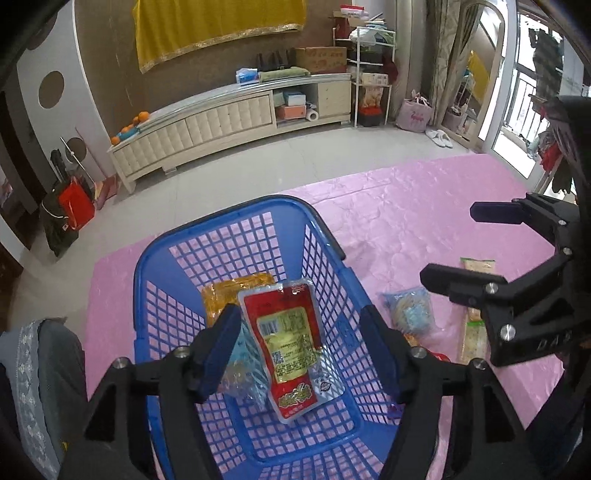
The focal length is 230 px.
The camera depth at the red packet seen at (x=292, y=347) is 7.8 inches.
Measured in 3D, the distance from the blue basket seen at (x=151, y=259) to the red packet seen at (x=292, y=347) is 6.2 inches.
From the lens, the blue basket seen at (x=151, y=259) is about 7.1 inches away.
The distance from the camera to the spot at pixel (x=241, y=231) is 8.5 inches.
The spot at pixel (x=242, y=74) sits 41.5 inches from the camera.
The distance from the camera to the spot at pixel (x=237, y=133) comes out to 49.5 inches.
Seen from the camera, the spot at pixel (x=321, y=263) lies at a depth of 7.3 inches.
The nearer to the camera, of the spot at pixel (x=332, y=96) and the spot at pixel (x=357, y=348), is the spot at pixel (x=357, y=348).
